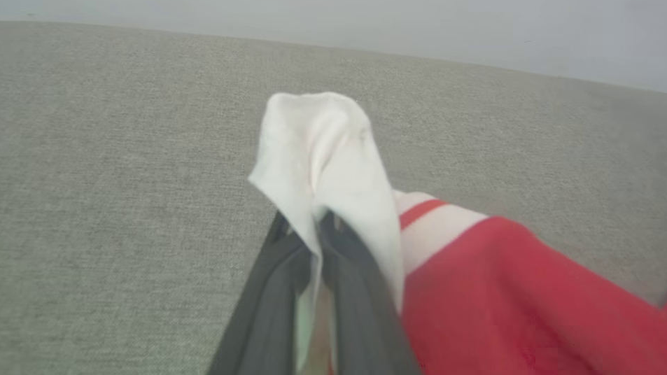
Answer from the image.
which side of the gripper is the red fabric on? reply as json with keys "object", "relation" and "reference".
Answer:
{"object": "red fabric", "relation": "right of", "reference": "gripper"}
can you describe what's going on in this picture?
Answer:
a dark two-fingered gripper is reaching in from the bottom, with a piece of light fabric bunched at its tips. to its right is some brightly colored striped cloth, and behind it all is a plain textured grey surface with a pale area along the top.
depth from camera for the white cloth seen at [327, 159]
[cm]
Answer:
9.3cm.
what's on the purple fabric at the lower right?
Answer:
that fabric is actually red
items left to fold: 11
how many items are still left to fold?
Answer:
there are 11 items left to fold.
